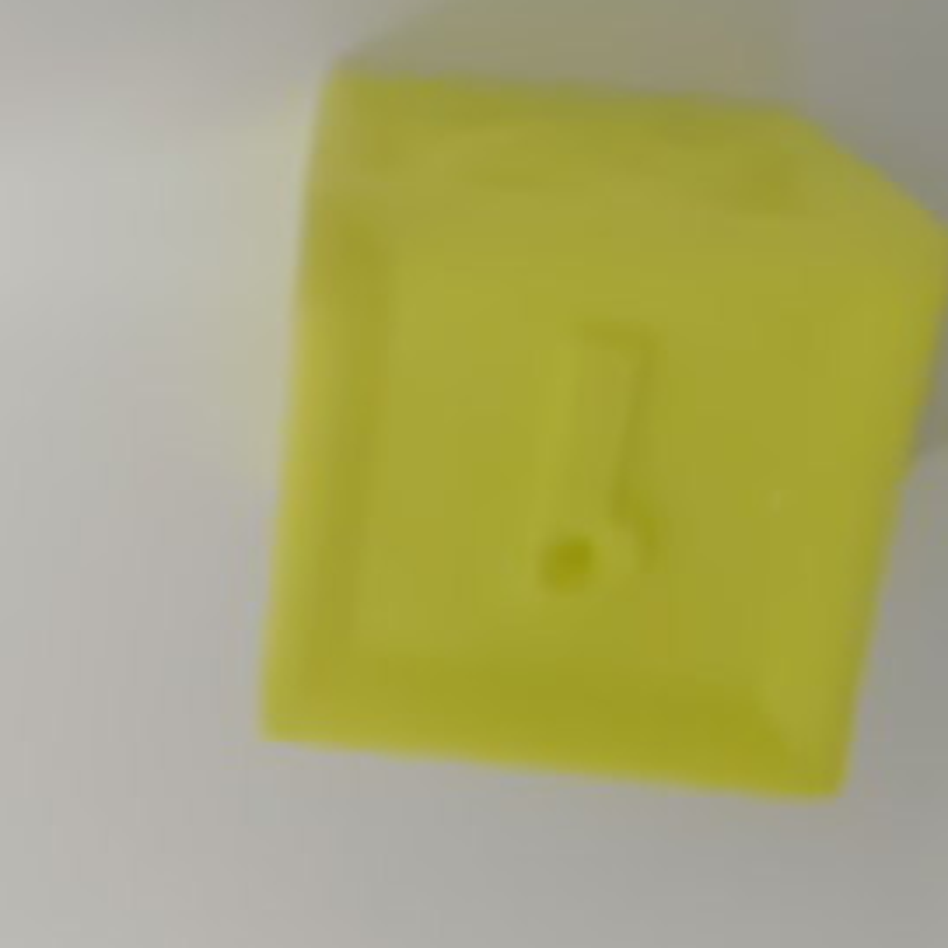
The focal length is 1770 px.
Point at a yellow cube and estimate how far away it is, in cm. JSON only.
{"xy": [613, 344], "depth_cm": 14.6}
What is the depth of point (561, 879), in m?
0.22
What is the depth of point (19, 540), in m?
0.21
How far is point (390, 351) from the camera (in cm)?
14.6
